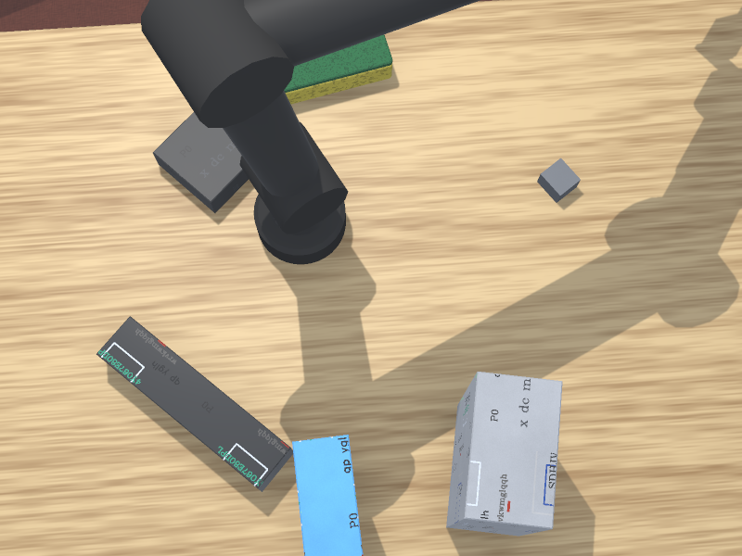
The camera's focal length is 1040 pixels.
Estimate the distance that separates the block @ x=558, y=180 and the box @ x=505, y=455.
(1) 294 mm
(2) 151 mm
1

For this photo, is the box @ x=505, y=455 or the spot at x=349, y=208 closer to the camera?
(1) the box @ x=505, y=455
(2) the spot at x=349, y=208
1

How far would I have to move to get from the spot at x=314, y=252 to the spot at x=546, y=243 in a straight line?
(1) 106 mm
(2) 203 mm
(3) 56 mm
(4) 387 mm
2

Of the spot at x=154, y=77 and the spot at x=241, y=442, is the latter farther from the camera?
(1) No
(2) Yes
1

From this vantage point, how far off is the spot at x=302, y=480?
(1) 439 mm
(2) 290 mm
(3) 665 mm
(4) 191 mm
3

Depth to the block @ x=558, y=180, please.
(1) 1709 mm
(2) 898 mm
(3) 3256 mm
2

